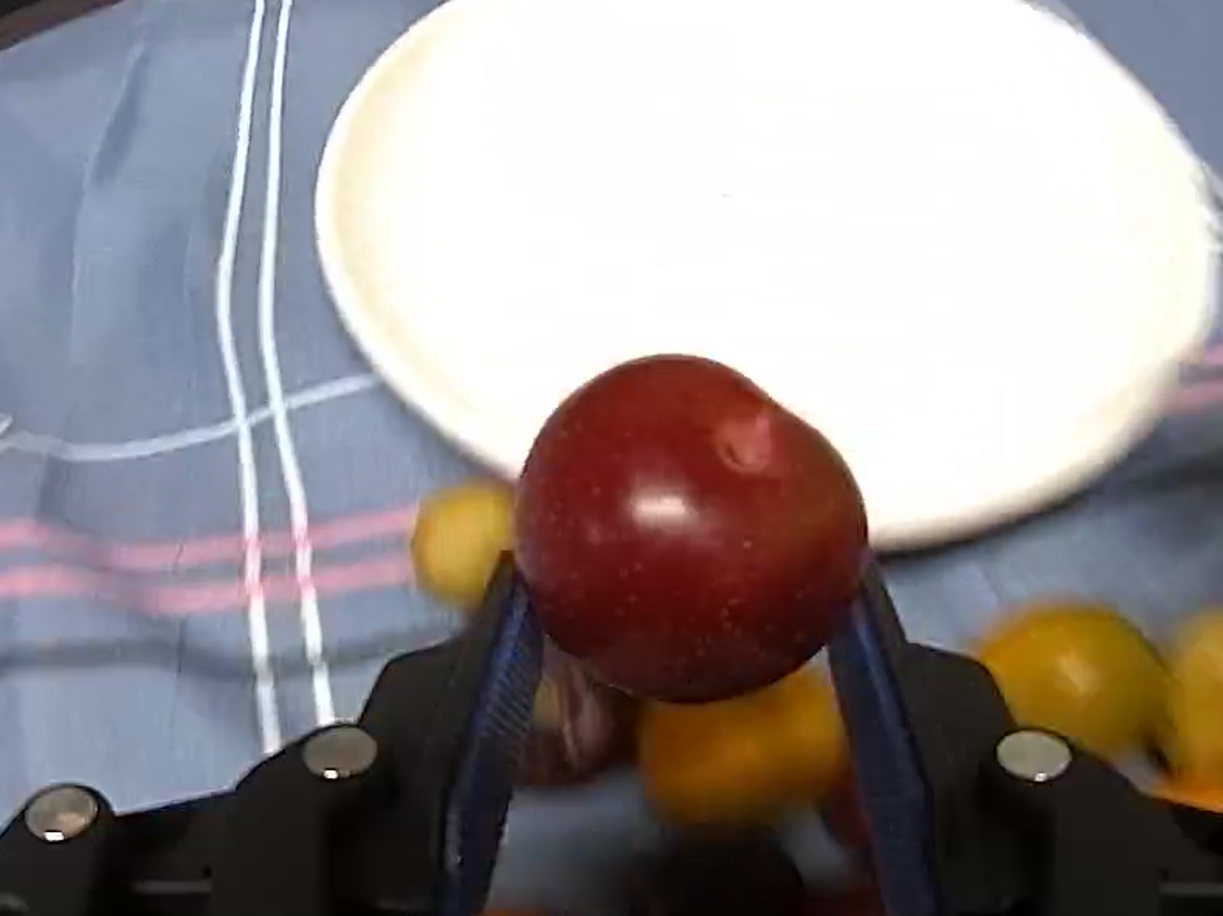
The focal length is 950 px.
the dark red plum real width: 39 mm
straight-line distance the dark red plum at pixel column 692, row 527 to the white plate at pixel column 684, row 171: 208 mm
the dark red plum z distance from camera: 95 mm
